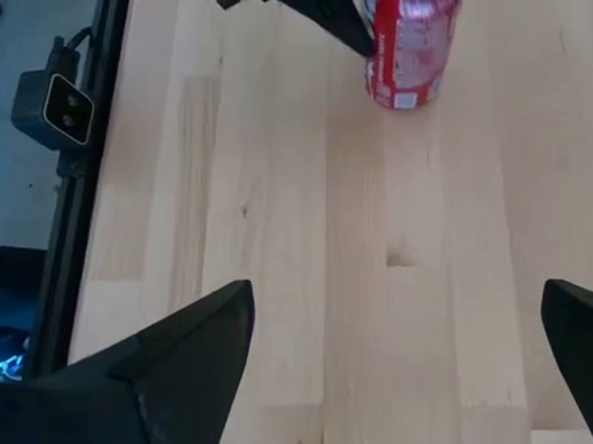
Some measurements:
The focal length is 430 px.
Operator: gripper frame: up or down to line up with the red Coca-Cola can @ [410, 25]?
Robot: up
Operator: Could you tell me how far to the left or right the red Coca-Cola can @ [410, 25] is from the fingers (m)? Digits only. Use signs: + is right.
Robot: +0.020
